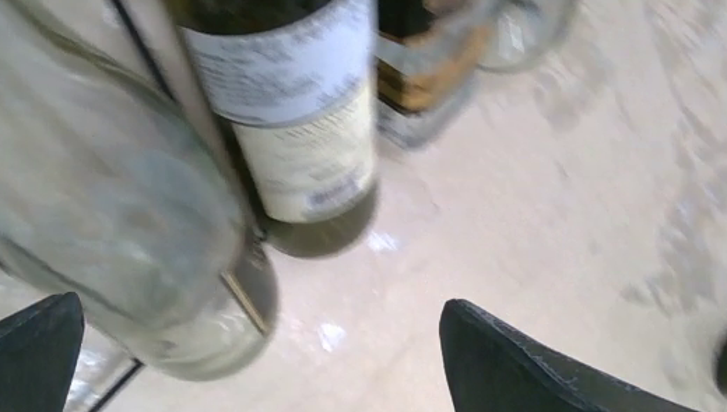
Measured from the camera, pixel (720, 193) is 571 mm away.
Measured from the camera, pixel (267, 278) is 281 mm away.
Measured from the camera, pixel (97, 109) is 166 mm away.
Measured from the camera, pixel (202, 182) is 216 mm away.
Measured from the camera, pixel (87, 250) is 187 mm away.
